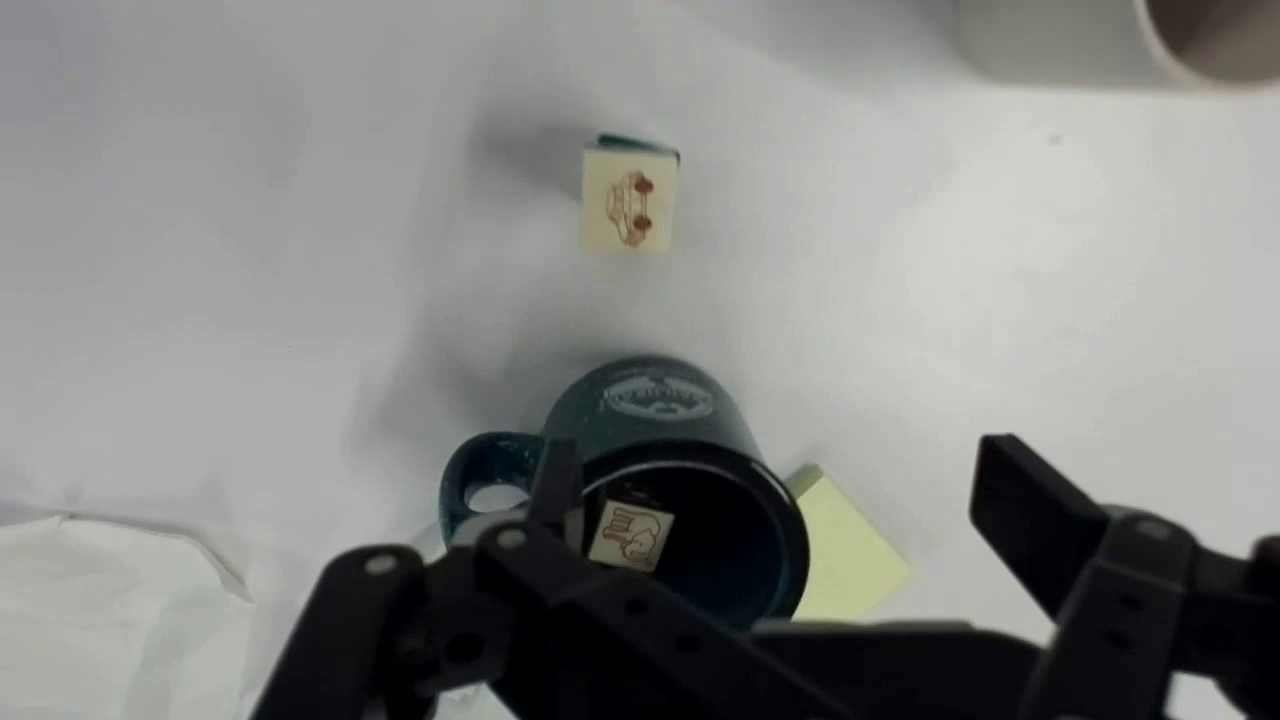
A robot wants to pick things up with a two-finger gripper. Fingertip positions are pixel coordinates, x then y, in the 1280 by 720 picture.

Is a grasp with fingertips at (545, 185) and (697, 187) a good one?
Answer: Yes

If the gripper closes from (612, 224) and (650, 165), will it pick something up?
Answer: No

